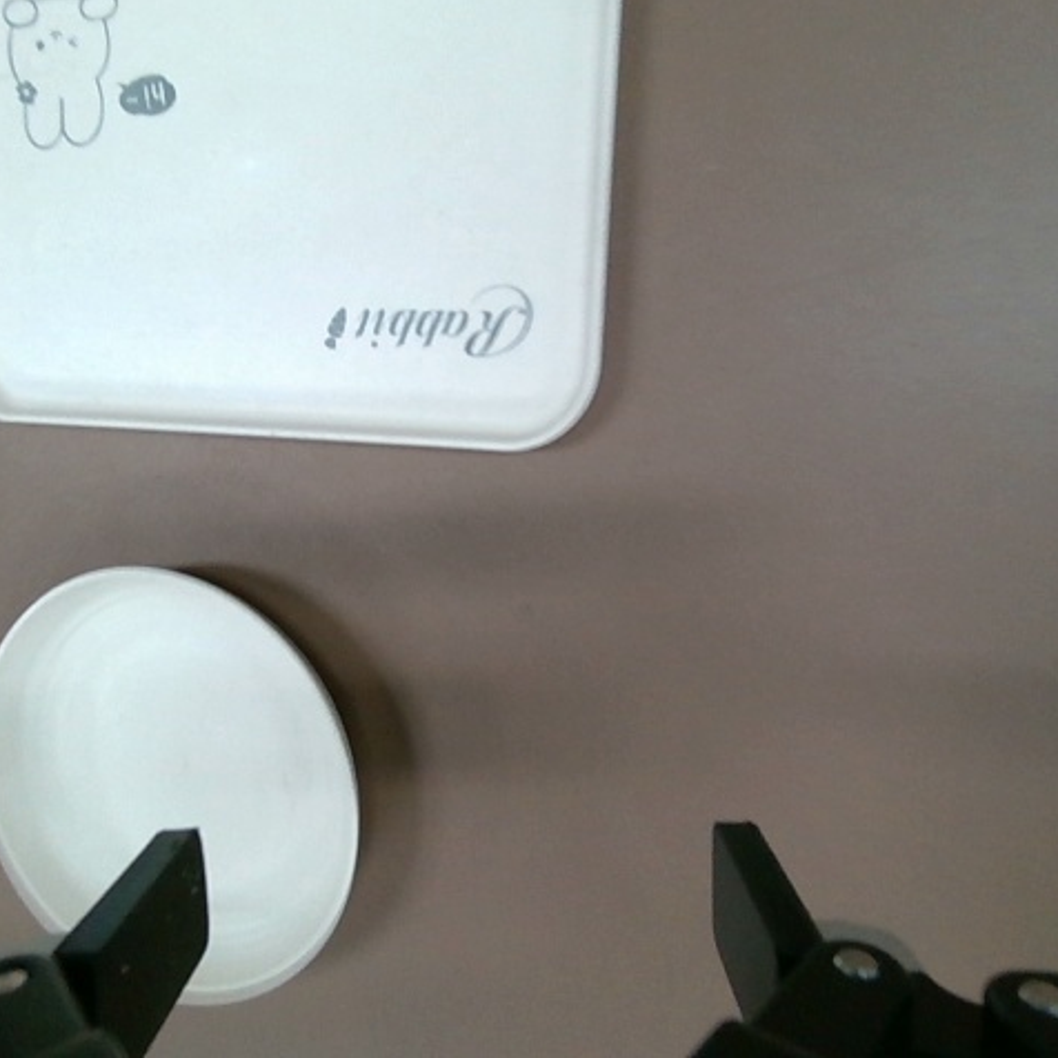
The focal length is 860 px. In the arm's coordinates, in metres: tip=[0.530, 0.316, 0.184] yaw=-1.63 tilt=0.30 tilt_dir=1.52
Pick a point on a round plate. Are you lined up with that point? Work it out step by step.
Round plate: pixel (147, 707)
Going straight down, the gripper lands at: (619, 633)
Offset right in the image ≈ -0.217 m
Offset up in the image ≈ -0.046 m
Image right, in the arm's axes = (cos(yaw), sin(yaw)) = (cos(-1.63), sin(-1.63)) = (-0.059, -0.998)
Image up, in the arm's axes = (-sin(yaw), cos(yaw)) = (0.998, -0.059)
Move = offset right * image right + offset up * image up = -0.217 * (-0.059, -0.998) + (-0.046) * (0.998, -0.059) = (-0.033, 0.219) m
Goal = tip + move = (0.530, 0.316) + (-0.033, 0.219) = (0.497, 0.535) m
Length of the move = sqrt((-0.033)^2 + 0.219^2) = 0.221 m
Lined up (within 0.02 m)? 0.221 >= 0.02, so no
